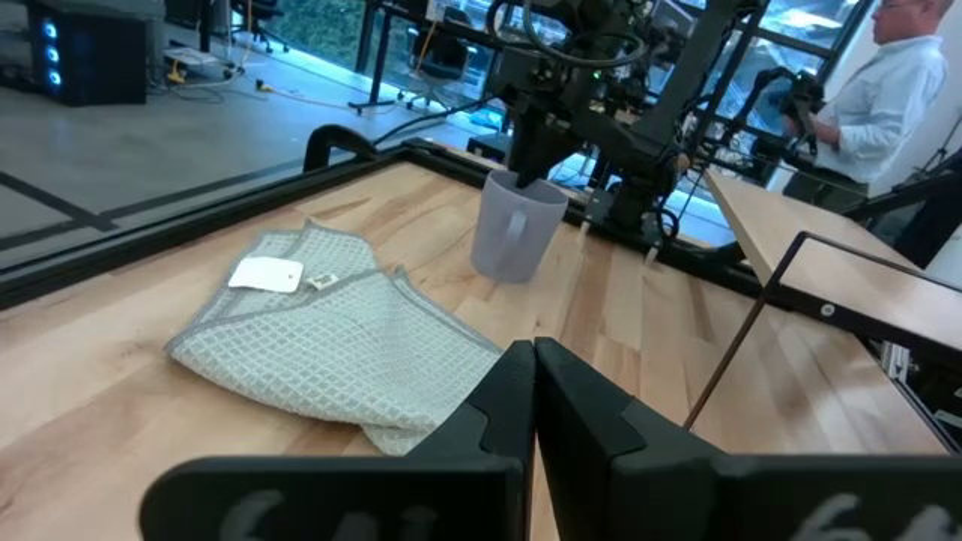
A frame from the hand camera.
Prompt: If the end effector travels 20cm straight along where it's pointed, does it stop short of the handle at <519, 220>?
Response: Yep.

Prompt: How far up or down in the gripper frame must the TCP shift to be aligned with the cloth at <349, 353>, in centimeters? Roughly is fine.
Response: Down: 10cm.

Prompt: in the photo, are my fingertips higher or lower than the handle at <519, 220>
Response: Lower.

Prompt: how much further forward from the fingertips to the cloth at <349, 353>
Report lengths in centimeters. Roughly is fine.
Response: 18cm.

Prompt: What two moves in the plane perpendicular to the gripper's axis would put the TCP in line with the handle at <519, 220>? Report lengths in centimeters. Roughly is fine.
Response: Right: 2cm and down: 6cm.

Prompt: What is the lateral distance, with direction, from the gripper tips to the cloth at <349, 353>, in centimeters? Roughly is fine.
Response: Left: 10cm.

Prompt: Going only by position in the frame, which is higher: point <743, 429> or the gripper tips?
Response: The gripper tips.

